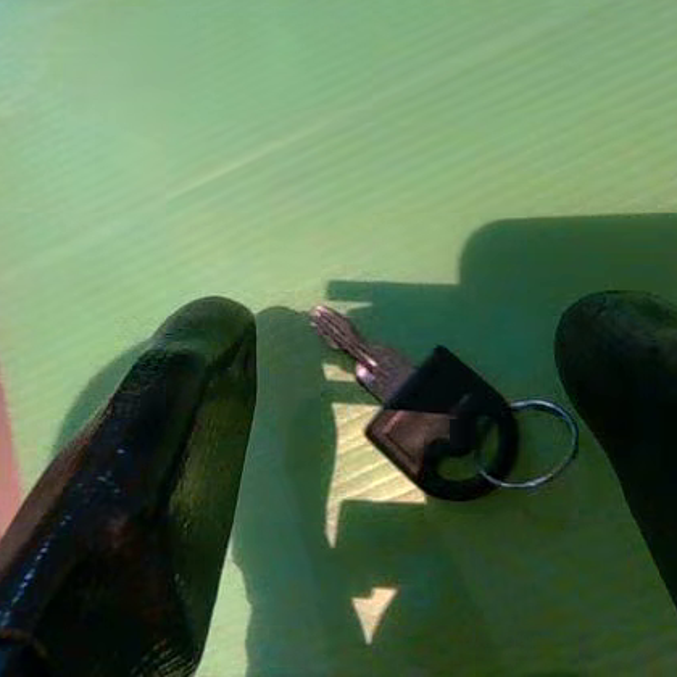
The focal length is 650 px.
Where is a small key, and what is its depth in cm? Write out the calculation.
Position in the image: (439, 402)
Edges: (313, 309), (500, 477)
Apparent span = √((500 - 313)² + (477 - 309)²) = 251 px
Real span ≈ 4.4 cm
Distance from the camera = focal length × real span / apparent span = 650 × 4.4 / 251 = 11.4 cm
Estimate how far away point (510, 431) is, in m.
0.10
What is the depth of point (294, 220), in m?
0.13
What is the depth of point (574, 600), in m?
0.10
